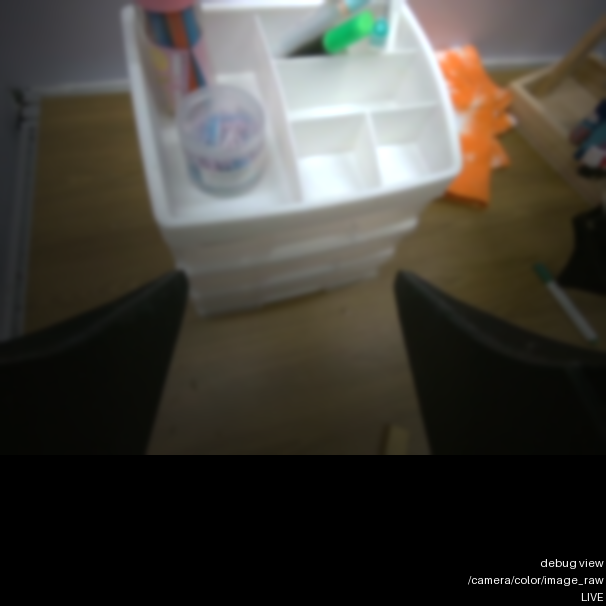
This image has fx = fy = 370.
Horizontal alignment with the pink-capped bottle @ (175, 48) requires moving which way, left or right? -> left
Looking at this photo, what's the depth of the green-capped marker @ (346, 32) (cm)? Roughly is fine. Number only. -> 27
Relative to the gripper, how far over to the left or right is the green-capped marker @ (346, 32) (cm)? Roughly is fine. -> right: 4
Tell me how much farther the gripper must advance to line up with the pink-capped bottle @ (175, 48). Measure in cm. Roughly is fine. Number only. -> 17
